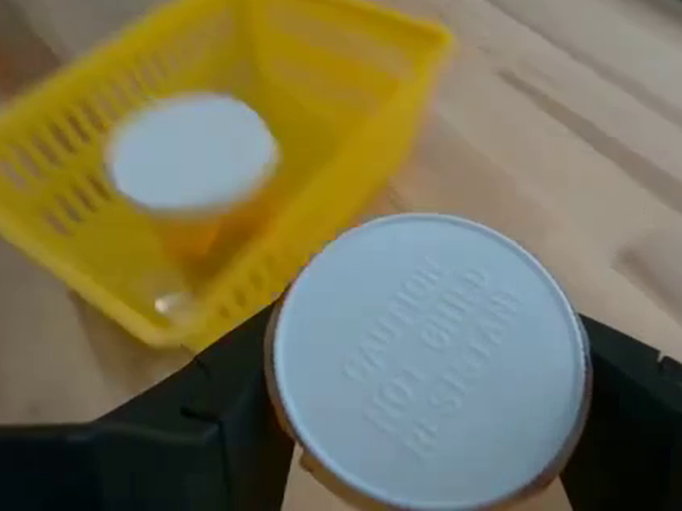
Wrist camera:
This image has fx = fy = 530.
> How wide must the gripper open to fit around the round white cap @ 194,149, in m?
Approx. 0.046 m.
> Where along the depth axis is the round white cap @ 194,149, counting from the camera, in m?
Approx. 0.146 m.
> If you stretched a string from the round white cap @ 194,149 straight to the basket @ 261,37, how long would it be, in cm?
Approx. 12.3 cm.
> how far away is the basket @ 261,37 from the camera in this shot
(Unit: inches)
Approx. 9.8 in.
